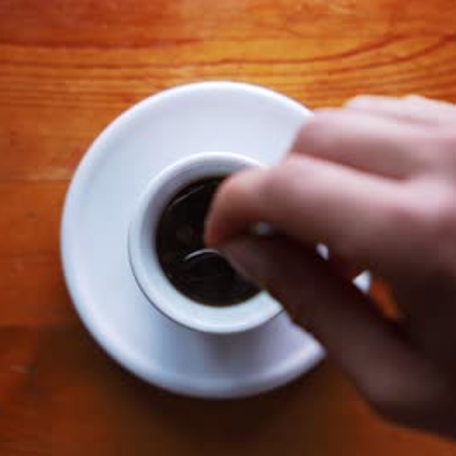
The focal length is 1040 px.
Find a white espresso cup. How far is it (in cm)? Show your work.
Position in the image: (154, 268)
Endpoints: (168, 166), (209, 332)
Span in pixels = sqrt((209 - 168)^2 + (332 - 166)^2) = 171 px
Actual span: about 6.1 cm
Depth = focal length * actual span / span in pixels = 1040 * 6.1 / 171 = 37.1 cm
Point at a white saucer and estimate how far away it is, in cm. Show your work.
Position in the image: (109, 230)
Endpoints: (168, 92), (182, 392)
Span in pixels = sqrt((182 - 168)^2 + (392 - 92)^2) = 300 px
Actual span: about 11.6 cm
Depth = focal length * actual span / span in pixels = 1040 * 11.6 / 300 = 40.2 cm
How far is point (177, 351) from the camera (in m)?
0.40
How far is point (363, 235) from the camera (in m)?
0.29
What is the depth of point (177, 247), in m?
0.40
